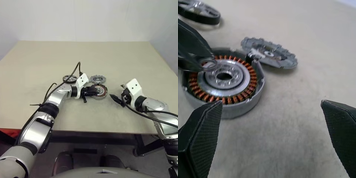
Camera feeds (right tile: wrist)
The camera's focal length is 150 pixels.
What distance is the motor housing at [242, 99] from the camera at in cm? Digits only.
12.0
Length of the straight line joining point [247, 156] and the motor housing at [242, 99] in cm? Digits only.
4.3
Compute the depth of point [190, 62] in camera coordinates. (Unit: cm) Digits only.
10.4
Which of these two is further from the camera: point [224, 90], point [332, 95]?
point [332, 95]
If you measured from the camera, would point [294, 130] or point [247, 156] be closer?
point [247, 156]
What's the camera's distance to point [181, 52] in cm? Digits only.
9.9
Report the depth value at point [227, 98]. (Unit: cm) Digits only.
11.5
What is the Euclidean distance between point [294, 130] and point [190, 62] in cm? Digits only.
9.9
